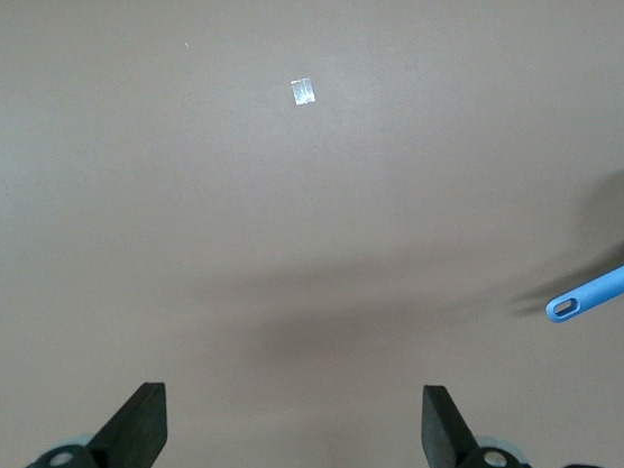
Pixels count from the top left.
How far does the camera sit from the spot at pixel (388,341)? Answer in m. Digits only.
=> 0.60
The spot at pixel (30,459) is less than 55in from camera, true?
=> Yes.
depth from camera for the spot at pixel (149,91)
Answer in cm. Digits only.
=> 56
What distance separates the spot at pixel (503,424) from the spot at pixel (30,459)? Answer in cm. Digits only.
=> 69
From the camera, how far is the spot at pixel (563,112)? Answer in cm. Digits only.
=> 54
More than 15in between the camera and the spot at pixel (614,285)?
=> Yes.
